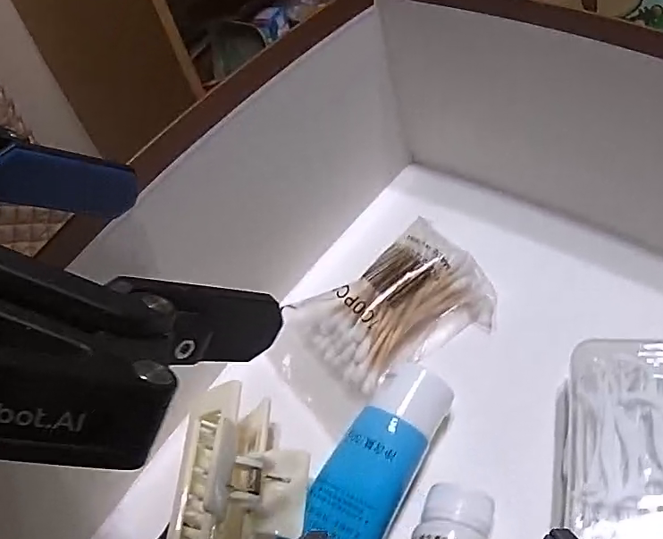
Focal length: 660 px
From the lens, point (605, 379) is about 23 centimeters away.
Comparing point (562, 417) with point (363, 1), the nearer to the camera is point (562, 417).
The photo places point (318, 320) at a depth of 30 centimeters.
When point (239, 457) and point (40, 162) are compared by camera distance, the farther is point (239, 457).
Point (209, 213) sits 27 centimeters from the camera.
